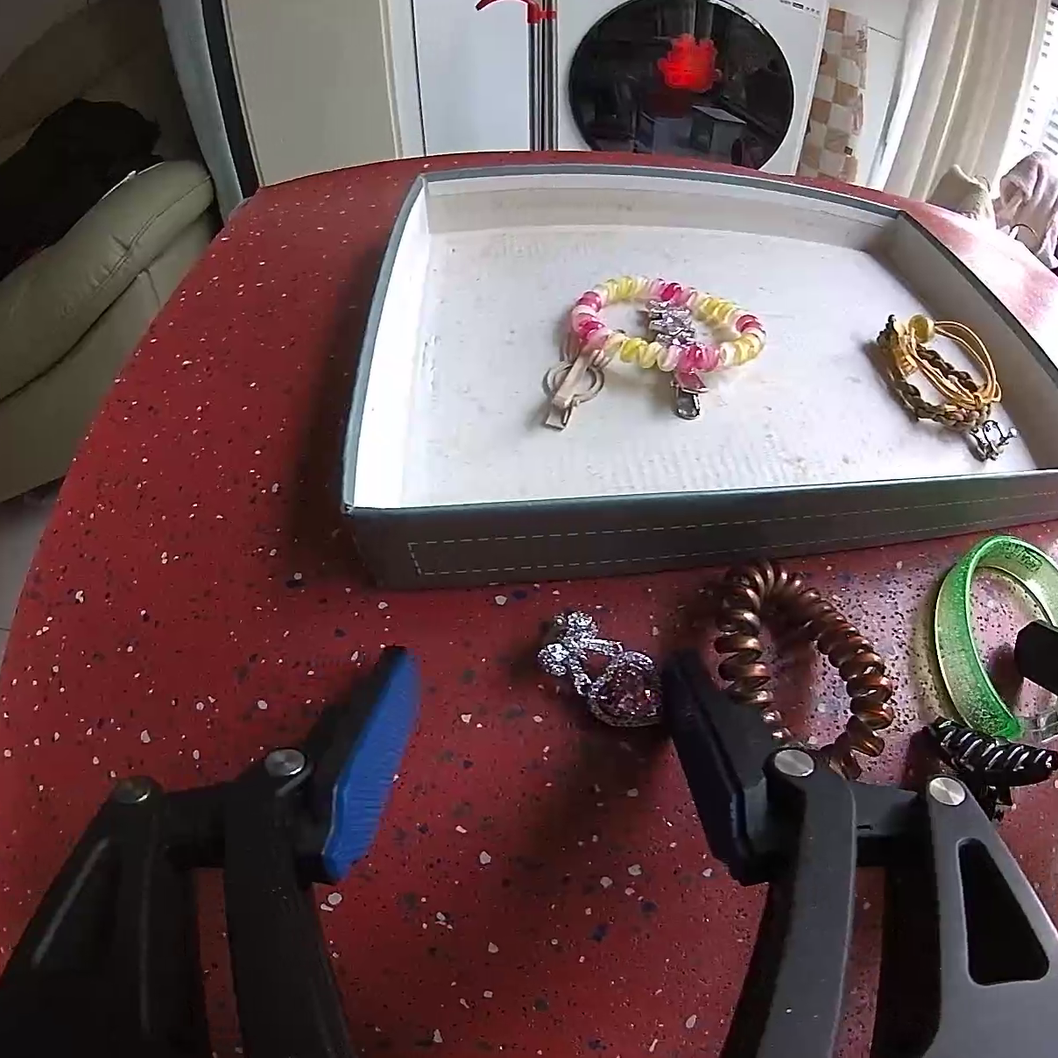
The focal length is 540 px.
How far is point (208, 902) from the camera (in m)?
0.090
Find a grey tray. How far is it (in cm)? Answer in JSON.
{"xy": [708, 532], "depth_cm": 12.6}
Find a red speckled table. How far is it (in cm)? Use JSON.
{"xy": [183, 532], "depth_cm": 15.3}
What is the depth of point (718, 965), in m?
0.085
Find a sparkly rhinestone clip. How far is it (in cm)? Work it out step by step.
Pixel: (604, 677)
Edge pixels: (584, 703), (623, 645)
Size in the image = √((623 - 584)² + (703 - 645)²) = 70 px
Actual size ≈ 1.7 cm
Distance from the camera = focal length × actual size / size in the image = 540 × 1.7 / 70 = 13.1 cm
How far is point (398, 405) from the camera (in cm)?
16.7
